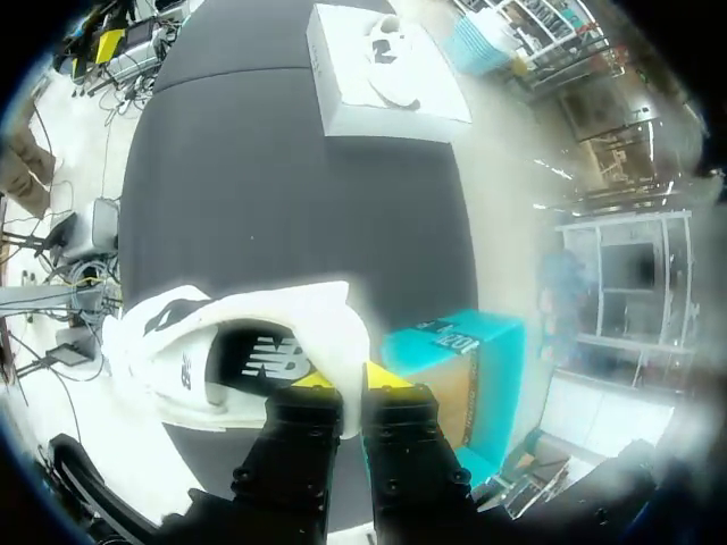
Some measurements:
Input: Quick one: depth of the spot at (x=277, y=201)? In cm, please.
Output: 36.0 cm
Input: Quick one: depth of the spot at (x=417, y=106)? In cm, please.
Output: 33.1 cm
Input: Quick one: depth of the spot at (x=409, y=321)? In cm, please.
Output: 43.3 cm
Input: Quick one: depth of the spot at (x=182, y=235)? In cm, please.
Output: 31.0 cm
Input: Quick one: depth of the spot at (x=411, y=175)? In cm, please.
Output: 43.5 cm
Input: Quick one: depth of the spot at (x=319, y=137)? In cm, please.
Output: 37.8 cm
